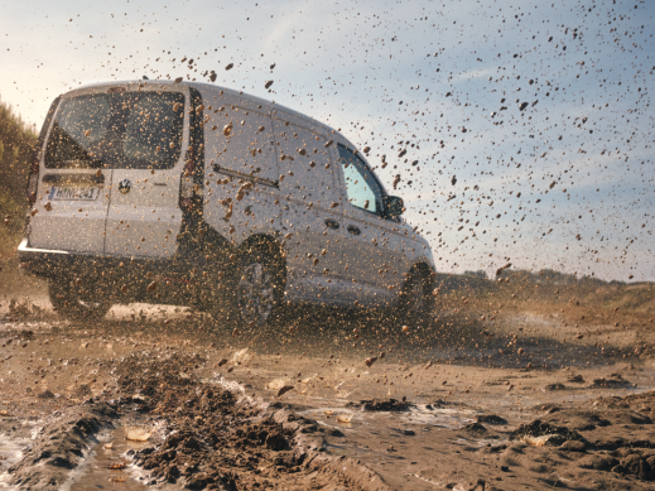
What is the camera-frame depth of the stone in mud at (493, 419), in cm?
392.3
